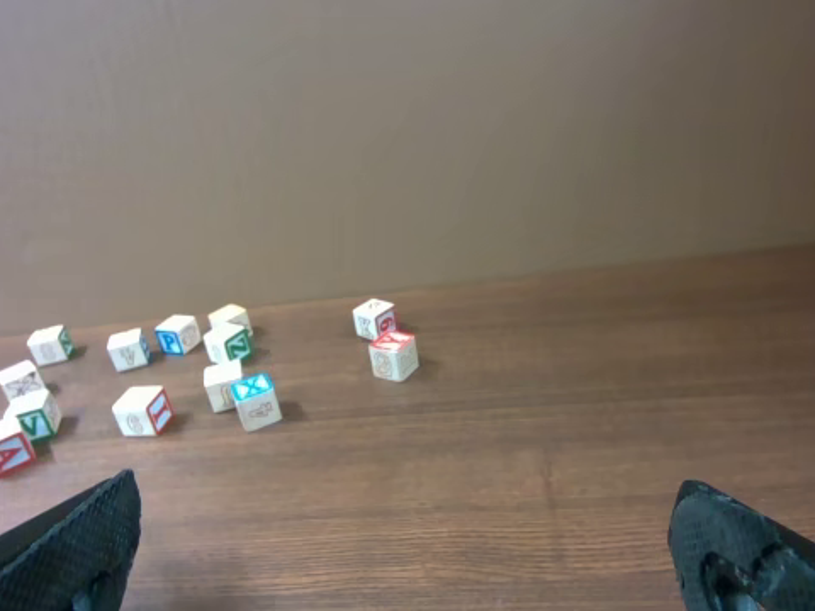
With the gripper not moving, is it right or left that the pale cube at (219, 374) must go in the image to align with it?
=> right
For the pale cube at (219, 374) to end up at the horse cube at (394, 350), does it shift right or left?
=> right
